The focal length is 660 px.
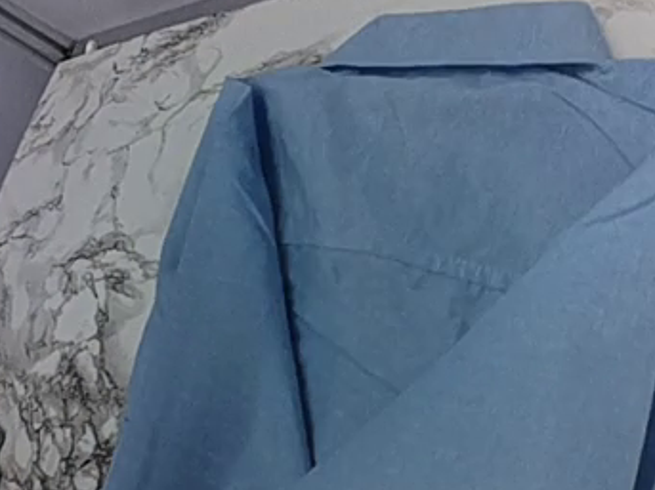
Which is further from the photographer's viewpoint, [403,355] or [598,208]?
[403,355]

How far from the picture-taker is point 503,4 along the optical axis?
300 millimetres

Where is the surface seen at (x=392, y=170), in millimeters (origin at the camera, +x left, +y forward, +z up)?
(-27, 277, 32)

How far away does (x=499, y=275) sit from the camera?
23.7cm

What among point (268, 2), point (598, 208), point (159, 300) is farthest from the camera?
point (268, 2)

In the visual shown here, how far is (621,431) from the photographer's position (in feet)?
0.507

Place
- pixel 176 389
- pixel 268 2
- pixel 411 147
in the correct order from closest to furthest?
pixel 411 147, pixel 176 389, pixel 268 2

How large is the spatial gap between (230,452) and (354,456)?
84mm

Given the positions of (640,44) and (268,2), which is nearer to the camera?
(640,44)

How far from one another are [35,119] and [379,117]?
0.484 metres

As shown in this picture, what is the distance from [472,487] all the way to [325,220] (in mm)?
141

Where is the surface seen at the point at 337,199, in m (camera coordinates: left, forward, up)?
(-0.004, 0.288, 0.020)

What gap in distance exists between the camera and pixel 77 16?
2.022ft

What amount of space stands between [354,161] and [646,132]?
127mm

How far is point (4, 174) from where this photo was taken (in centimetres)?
68.0

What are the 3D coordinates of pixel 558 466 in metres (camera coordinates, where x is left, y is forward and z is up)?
(-0.063, 0.165, -0.060)

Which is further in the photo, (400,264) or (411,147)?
(411,147)

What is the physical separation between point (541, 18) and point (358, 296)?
0.469ft

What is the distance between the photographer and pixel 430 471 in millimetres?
192

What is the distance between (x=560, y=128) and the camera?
0.239m

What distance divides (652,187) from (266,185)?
204 millimetres

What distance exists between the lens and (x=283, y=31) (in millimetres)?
405

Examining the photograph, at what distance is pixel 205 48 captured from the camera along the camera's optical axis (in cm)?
46.0
